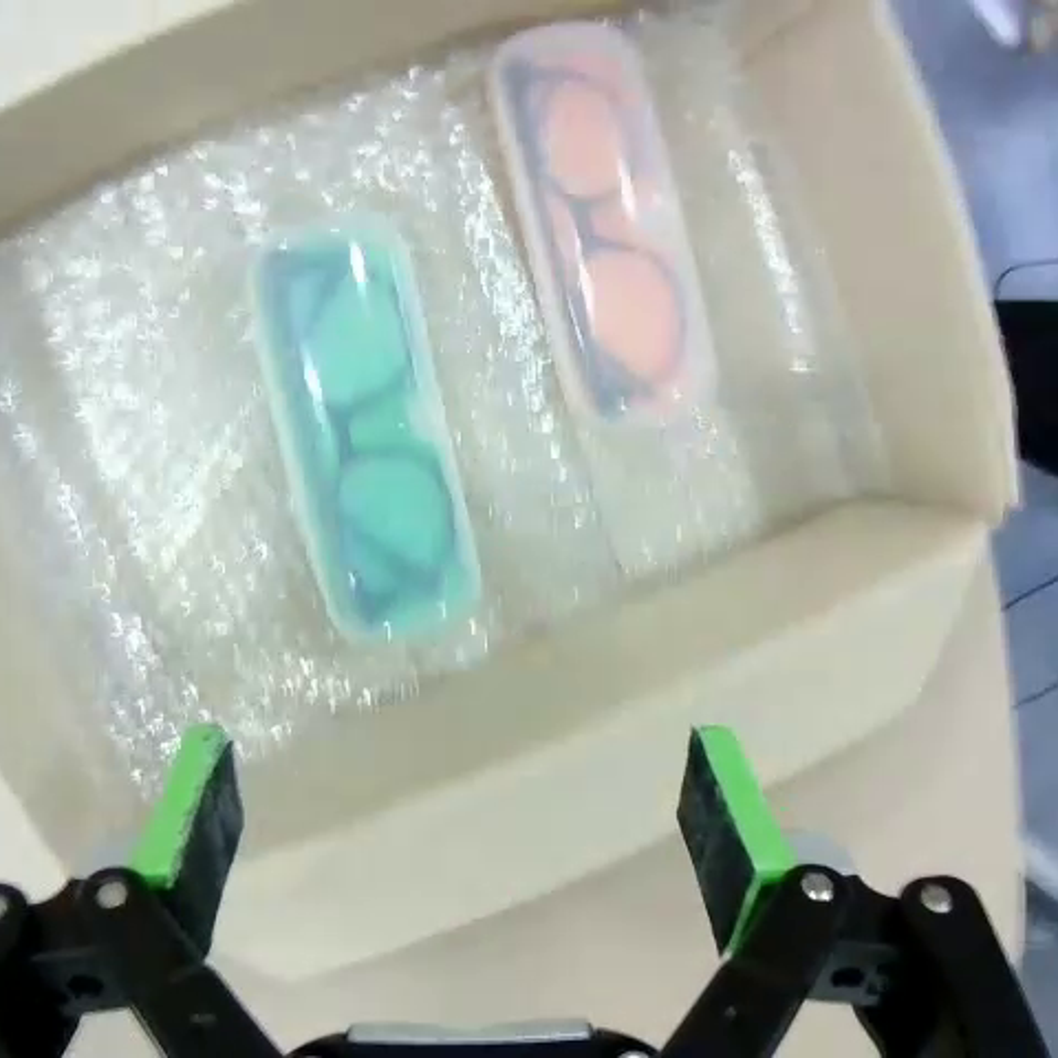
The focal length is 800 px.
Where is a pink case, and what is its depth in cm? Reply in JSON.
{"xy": [583, 142], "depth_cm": 27.9}
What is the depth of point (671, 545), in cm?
33.2
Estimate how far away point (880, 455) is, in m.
0.32
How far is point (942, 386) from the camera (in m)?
0.28
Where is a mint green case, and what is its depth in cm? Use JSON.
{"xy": [342, 336], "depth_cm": 27.5}
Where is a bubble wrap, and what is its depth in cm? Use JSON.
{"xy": [102, 320], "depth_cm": 27.5}
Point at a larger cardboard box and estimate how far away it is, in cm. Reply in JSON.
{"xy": [488, 871], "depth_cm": 29.3}
